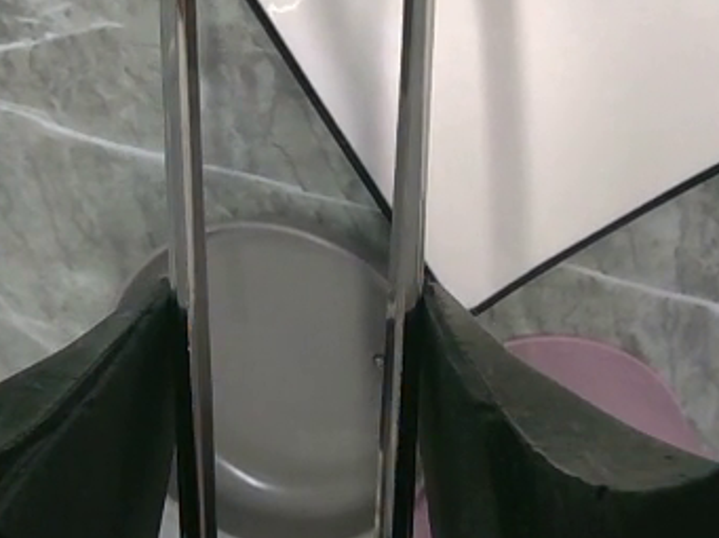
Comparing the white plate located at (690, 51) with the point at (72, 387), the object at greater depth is the white plate located at (690, 51).
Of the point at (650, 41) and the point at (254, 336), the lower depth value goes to the point at (650, 41).
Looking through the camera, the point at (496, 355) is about 4.3 inches away.
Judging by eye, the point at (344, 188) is 10.4 inches from the camera.
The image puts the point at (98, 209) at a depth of 10.6 inches.
